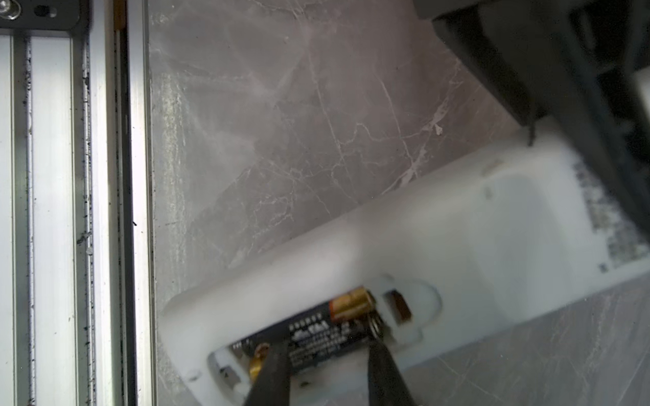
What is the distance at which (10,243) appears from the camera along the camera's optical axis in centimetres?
20.2

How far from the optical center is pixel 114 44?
208 mm

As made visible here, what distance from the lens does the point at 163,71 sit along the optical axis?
21.1cm

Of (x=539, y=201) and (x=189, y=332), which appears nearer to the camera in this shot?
(x=539, y=201)

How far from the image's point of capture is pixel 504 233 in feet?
0.29

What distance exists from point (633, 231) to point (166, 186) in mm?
218

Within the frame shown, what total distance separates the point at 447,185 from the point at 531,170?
0.78 inches

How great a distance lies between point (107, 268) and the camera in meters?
0.21

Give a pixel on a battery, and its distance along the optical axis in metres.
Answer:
(315, 335), 0.106 metres

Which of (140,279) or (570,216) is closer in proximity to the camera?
(570,216)

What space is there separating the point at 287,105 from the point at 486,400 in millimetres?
250

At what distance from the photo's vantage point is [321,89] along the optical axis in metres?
0.23

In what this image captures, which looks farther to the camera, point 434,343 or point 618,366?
point 618,366

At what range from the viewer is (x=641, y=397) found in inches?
11.94

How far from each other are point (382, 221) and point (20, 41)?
23.7cm

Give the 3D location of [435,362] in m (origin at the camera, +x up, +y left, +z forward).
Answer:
(-0.106, -0.080, 0.259)

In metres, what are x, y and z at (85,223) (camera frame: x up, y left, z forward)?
(-0.010, 0.142, 0.211)

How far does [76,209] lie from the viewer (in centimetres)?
20.9
